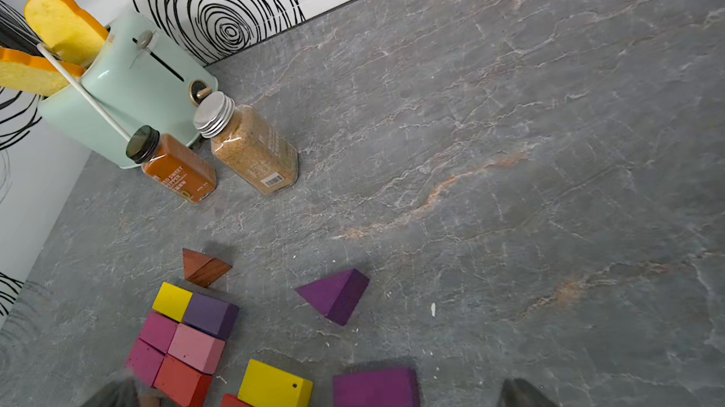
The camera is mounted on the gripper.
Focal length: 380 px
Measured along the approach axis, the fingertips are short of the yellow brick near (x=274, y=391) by 5.3 in.
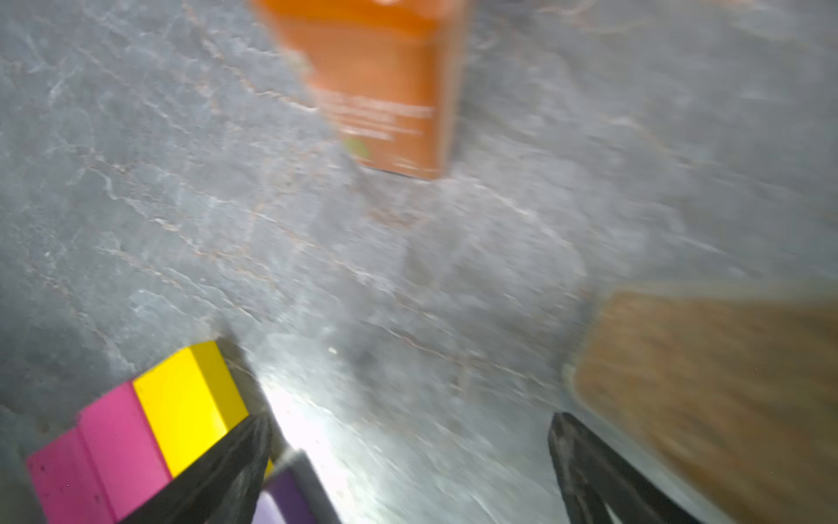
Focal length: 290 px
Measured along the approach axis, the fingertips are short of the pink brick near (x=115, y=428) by 0.7 in.
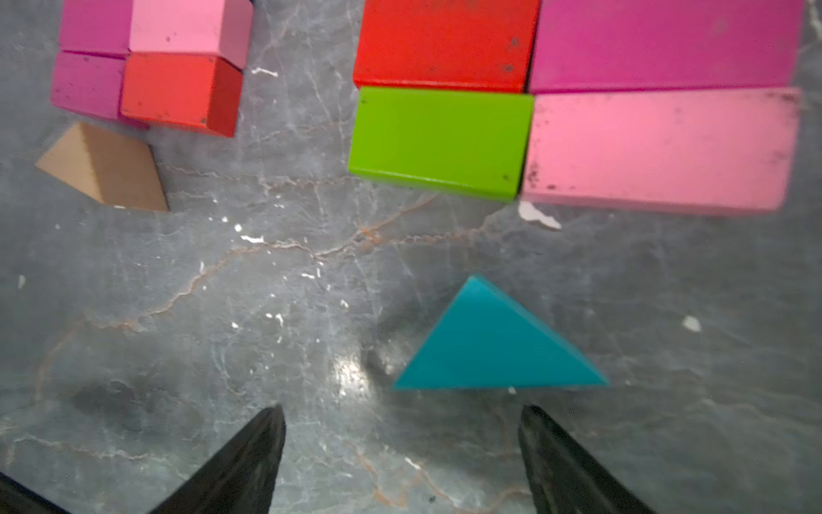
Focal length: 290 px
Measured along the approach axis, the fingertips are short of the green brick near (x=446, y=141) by 1.6 in.
